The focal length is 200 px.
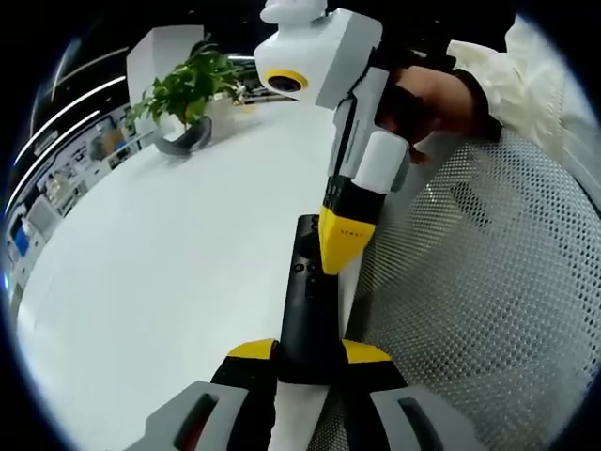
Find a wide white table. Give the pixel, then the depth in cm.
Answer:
(169, 263), 16.9 cm

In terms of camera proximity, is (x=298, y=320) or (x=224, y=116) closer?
(x=298, y=320)

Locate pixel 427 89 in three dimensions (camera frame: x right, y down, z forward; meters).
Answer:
(0.068, -0.089, 0.075)

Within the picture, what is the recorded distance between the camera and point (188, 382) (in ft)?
0.306

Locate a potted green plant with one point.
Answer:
(188, 89)

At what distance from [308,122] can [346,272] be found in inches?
22.52

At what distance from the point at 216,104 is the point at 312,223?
20.55 inches

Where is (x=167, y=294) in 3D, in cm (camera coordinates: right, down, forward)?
(-13.3, 4.9, 14.4)

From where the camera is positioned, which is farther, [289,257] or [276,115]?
[276,115]

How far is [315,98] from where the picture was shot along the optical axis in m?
0.115

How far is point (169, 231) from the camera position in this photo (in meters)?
0.205

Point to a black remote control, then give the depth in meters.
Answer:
(305, 310), 0.113 meters

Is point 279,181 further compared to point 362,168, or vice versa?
point 279,181

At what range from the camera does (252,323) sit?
132mm

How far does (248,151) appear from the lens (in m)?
0.375

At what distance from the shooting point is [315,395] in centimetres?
9.5

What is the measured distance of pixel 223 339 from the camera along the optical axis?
0.398 ft

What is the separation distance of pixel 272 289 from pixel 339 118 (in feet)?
0.457

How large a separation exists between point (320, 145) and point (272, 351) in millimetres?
395

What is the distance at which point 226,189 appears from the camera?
0.871 ft
